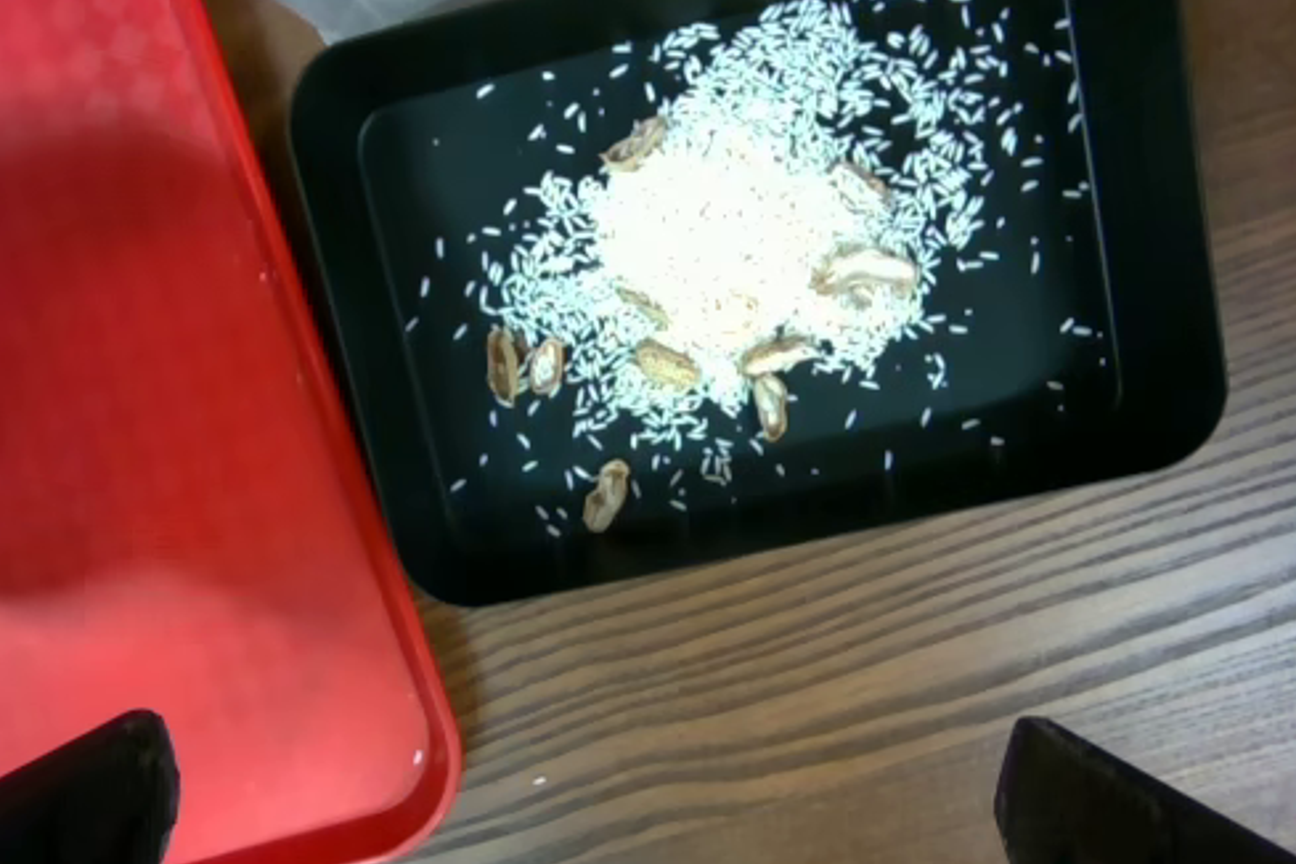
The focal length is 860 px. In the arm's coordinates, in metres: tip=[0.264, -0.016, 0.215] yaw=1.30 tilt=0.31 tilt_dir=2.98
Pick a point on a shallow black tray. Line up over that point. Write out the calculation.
Shallow black tray: at (414, 155)
Where the gripper would land: (610, 460)
Error right in the picture ≈ -0.070 m
Error up in the picture ≈ 0.109 m
Picture right, in the arm's axes = (cos(yaw), sin(yaw)) = (cos(1.30), sin(1.30)) = (0.267, 0.964)
Picture up, in the arm's axes = (-sin(yaw), cos(yaw)) = (-0.964, 0.267)
Move = error right · picture right + error up · picture up = -0.070 · (0.267, 0.964) + 0.109 · (-0.964, 0.267) = (-0.124, -0.038) m
New position = tip + move = (0.264, -0.016) + (-0.124, -0.038) = (0.140, -0.054) m
Length of the move = √((-0.124)² + (-0.038)²) = 0.130 m
Lined up before the move (within 0.02 m)? 0.130 ≥ 0.02, so no
